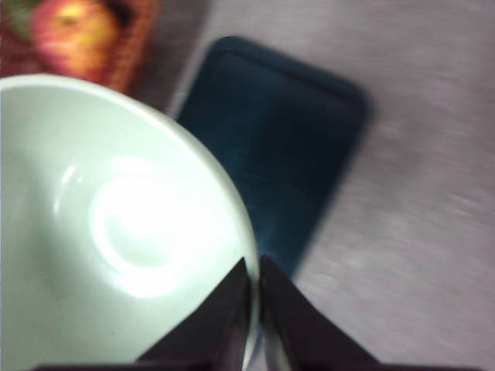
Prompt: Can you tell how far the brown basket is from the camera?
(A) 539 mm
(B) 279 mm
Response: B

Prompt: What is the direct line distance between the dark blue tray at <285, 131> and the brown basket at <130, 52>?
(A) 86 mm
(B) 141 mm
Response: B

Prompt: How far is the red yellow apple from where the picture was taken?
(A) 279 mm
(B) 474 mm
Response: A

